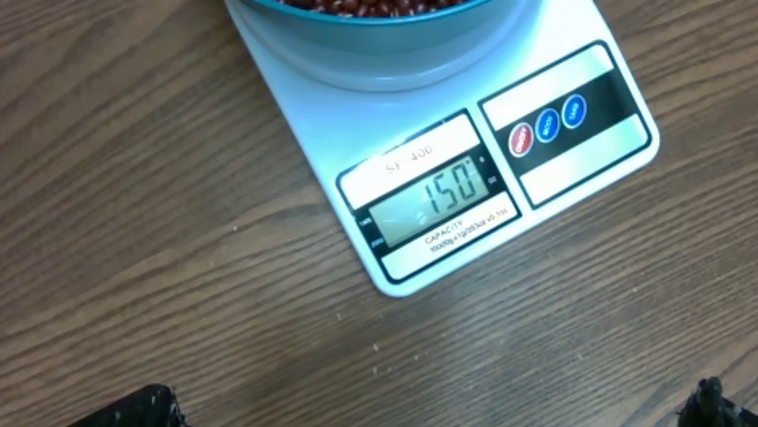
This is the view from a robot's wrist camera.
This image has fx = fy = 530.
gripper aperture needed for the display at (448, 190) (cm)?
I'd estimate 2.0cm.
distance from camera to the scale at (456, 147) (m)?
The camera is 0.237m from the scale at (456, 147).
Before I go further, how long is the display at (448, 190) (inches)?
Around 2.0in, longest side.
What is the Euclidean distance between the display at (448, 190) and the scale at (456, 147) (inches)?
It comes to 0.8in.
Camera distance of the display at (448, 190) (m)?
I'd say 0.237m.
